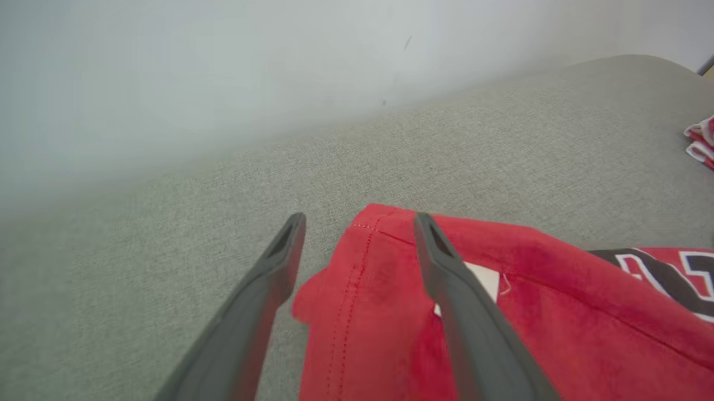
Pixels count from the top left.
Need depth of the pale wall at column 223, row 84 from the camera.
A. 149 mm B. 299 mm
B. 299 mm

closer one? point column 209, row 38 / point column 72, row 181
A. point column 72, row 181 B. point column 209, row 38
B. point column 209, row 38

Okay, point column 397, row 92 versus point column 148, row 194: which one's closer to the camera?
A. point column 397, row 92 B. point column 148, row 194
B. point column 148, row 194

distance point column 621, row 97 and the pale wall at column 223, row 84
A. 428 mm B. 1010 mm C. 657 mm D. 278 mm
A. 428 mm

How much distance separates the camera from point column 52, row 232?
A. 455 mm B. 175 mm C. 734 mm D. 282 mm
B. 175 mm

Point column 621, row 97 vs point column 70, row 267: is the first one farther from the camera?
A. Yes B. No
A. Yes

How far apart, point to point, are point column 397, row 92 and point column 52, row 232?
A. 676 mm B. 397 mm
B. 397 mm

